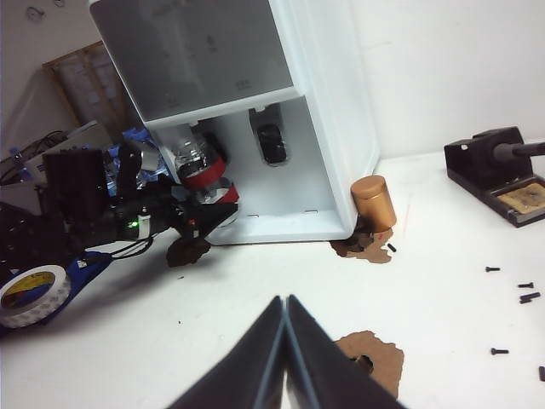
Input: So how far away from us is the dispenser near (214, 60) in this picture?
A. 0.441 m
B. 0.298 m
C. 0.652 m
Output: A
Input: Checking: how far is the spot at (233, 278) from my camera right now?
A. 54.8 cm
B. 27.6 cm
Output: A
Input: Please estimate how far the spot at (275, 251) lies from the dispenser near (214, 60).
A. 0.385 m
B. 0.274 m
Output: B
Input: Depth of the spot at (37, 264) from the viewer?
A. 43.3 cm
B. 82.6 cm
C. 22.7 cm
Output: A
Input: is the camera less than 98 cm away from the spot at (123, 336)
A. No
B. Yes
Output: B
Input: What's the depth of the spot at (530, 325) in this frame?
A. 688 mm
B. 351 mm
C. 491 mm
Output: B
